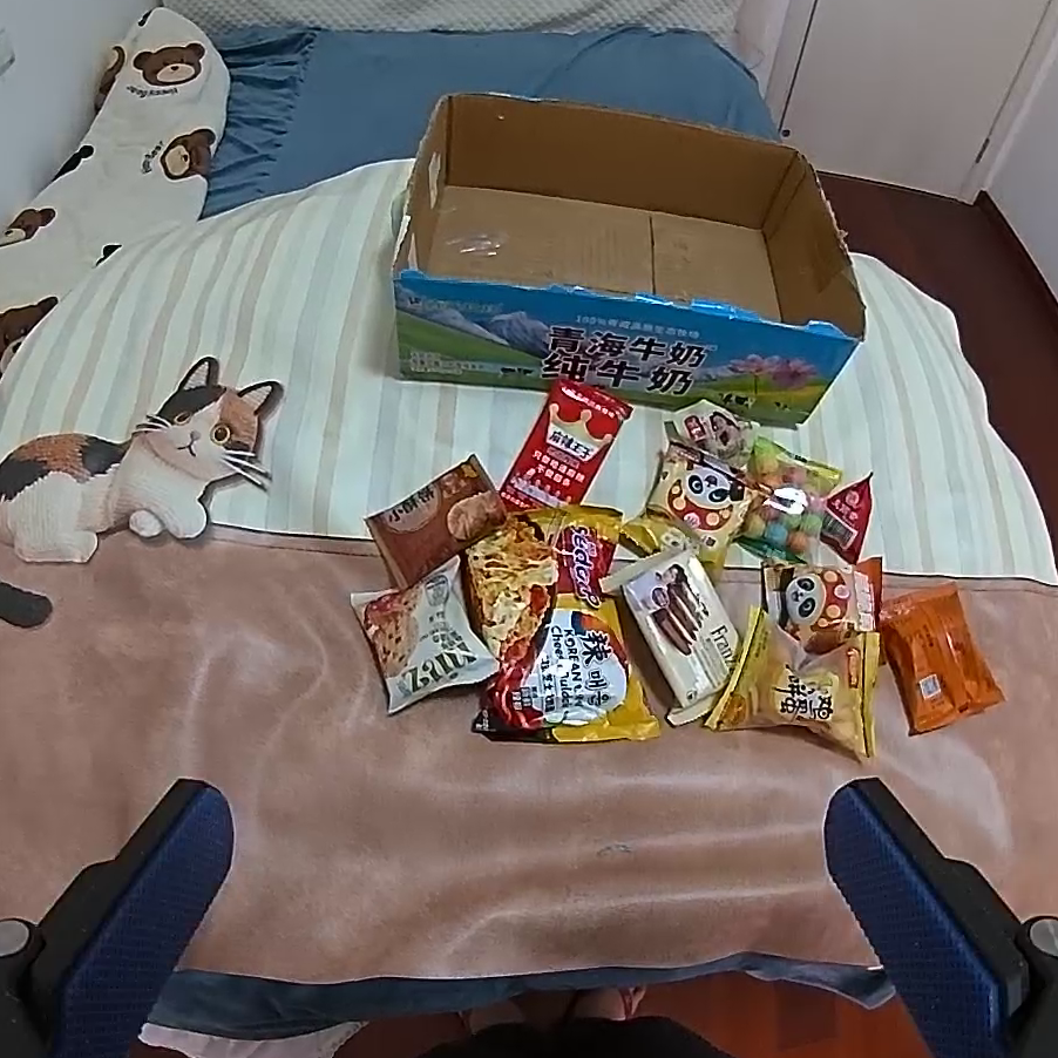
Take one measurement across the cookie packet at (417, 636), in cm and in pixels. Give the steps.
True size ≈ 7.5 cm
Edge pixels: (373, 652), (468, 618)
Size in pixels = √((468 - 373)² + (652 - 618)²) = 101 px
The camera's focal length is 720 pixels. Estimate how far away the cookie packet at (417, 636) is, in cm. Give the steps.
Distance = focal length · true size / size in pixels = 720 · 7.5 / 101 = 53.5 cm
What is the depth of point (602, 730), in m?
0.506
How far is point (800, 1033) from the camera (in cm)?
104.5
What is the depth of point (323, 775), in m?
0.479
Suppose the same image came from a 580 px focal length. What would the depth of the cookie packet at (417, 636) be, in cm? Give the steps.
Distance = focal length · true size / size in pixels = 580 · 7.5 / 101 = 43.1 cm
